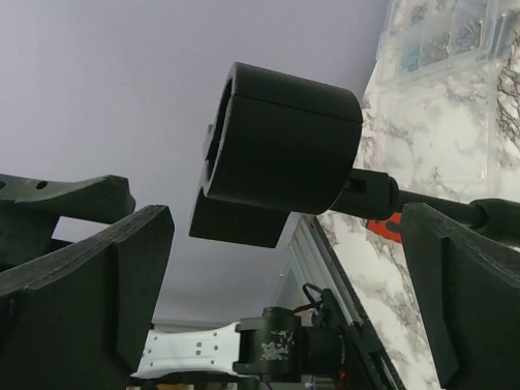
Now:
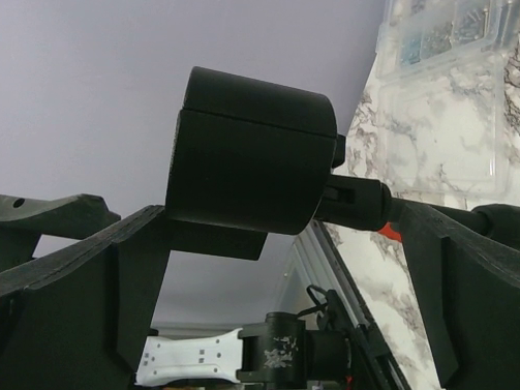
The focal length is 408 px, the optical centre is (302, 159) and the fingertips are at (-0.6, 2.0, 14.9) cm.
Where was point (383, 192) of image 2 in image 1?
[391, 184]
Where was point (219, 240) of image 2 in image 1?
[240, 228]
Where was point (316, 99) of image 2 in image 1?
[343, 92]
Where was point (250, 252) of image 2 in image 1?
[267, 240]
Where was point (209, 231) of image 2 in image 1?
[234, 216]
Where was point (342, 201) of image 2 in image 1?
[355, 191]
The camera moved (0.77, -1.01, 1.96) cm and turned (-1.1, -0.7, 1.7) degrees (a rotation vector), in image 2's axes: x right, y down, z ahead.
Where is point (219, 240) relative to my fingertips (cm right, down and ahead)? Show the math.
In image 1: (240, 228)
Lens distortion: small
With the camera's turn undone = (240, 228) rotated by (1.1, 0.7, -1.7) degrees = (247, 222)
Parallax in x = 247 − 219 = 28 px
Pixels from centre = 247 − 302 = -55 px
Depth = (focal length × move right − pixels from centre × move ahead) / parallax = (408 × 0.77 − (-55) × 1.96) / 28 = (314.16 − (-107.8)) / 28 = 421.96 / 28 = 15.1 cm
Right of the camera = (x − centre x) × depth / focal length = (219 − 302) × 15.1 / 408 = -3.1 cm
Down from the camera = (y − centre y) × depth / focal length = (240 − 159) × 15.1 / 408 = 3.0 cm
Offset = (right, down, depth) − fingertips = (-3.1, 3.0, 15.1) − (-0.6, 2.0, 14.9) = (-2.5, 1.0, 0.2) cm
Between the fingers? maybe
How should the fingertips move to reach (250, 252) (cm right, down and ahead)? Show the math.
In image 1: (267, 240)
Lens distortion: small
With the camera's turn undone = (267, 240) rotated by (1.1, 0.7, -1.7) degrees = (274, 233)
Parallax in x = 274 − 250 = 24 px
Pixels from centre = 274 − 302 = -28 px
Depth = (focal length × move right − pixels from centre × move ahead) / parallax = (408 × 0.77 − (-28) × 1.96) / 24 = (314.16 − (-54.88)) / 24 = 369.04 / 24 = 15.4 cm
Right of the camera = (x − centre x) × depth / focal length = (250 − 302) × 15.4 / 408 = -2.0 cm
Down from the camera = (y − centre y) × depth / focal length = (252 − 159) × 15.4 / 408 = 3.5 cm
Offset = (right, down, depth) − fingertips = (-2.0, 3.5, 15.4) − (-0.6, 2.0, 14.9) = (-1.4, 1.5, 0.5) cm
Between the fingers? maybe
